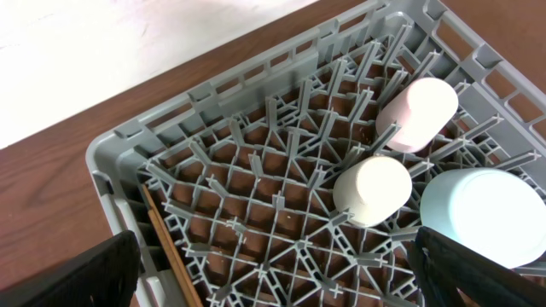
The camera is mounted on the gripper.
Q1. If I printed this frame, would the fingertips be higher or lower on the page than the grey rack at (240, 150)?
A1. In the frame, the fingertips appear lower than the grey rack at (240, 150).

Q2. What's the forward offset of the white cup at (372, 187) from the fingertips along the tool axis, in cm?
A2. 16.8 cm or so.

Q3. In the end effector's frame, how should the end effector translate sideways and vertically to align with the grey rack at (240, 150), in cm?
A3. The gripper should go 4.6 cm left and 9.2 cm down.

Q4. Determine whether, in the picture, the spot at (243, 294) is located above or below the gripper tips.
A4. In the picture, the spot at (243, 294) is below the gripper tips.

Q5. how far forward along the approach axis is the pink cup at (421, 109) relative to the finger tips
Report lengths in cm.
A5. About 23.1 cm along the axis.

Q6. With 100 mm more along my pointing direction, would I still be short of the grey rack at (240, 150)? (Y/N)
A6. Y

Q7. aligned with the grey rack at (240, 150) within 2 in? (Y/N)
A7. N

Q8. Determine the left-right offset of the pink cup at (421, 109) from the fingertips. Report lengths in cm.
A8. Maybe 16.8 cm right.

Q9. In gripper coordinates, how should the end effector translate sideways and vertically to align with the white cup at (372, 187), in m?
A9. To line the gripper up with the white cup at (372, 187) in its own frame, it should move 0.102 m right and 0.077 m down.

